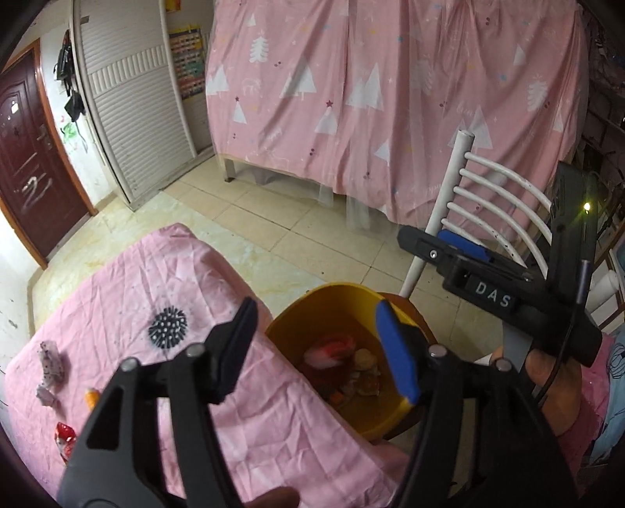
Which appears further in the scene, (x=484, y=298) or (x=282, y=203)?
(x=282, y=203)

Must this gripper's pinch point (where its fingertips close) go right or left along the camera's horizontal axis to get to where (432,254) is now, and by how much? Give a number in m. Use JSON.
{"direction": "right", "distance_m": 0.078}

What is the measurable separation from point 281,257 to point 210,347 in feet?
3.83

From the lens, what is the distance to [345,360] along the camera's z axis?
455 mm

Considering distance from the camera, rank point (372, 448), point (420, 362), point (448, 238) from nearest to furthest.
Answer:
1. point (420, 362)
2. point (372, 448)
3. point (448, 238)

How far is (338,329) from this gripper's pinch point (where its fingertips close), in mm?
354

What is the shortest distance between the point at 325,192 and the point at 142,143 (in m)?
1.51

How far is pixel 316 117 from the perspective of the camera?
106.6cm

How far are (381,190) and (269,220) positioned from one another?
2.269 ft

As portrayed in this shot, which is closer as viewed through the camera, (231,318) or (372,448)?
(372,448)

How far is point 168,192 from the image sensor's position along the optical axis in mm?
1709

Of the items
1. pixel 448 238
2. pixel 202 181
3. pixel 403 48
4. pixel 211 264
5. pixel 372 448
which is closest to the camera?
pixel 372 448

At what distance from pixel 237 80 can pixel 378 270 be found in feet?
4.36

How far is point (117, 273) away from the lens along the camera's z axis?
250 mm

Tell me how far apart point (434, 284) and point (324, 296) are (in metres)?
0.93

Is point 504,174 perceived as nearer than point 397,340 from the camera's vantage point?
No

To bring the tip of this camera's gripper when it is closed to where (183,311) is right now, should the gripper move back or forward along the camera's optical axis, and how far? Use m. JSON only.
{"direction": "forward", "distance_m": 0.088}

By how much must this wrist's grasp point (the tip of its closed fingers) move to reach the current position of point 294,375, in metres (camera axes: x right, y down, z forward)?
(-0.019, 0.077, 0.057)

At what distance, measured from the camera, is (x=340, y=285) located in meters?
0.37

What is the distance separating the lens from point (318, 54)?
0.87 metres

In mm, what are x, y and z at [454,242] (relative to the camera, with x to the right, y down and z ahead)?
(135, -4, 209)

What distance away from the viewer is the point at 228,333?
0.09 metres

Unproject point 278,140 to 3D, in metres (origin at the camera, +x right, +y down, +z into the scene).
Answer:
(-0.210, -0.588, 1.236)

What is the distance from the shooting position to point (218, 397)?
0.206 feet

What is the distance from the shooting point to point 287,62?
946mm

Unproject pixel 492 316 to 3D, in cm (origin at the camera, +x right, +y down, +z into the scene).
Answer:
(88.4, 34.9, 93.6)

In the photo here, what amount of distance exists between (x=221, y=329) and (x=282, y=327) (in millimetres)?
270
